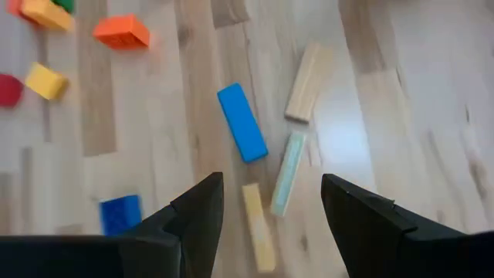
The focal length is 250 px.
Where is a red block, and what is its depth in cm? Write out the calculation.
Location: (11, 85)
Opposite edges: (11, 76), (11, 106)
Size in pixels = 106 - 76 = 30 px
Actual size ≈ 3.9 cm
Distance from the camera = focal length · actual size / size in pixels = 250 · 3.9 / 30 = 32.5 cm
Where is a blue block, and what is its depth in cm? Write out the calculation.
Location: (244, 128)
Opposite edges: (227, 87), (257, 158)
Size in pixels = √((257 - 227)² + (158 - 87)²) = 77 px
Actual size ≈ 7.7 cm
Distance from the camera = focal length · actual size / size in pixels = 250 · 7.7 / 77 = 25.0 cm
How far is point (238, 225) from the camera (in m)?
0.25
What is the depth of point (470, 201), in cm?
21.2
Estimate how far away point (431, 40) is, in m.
0.23
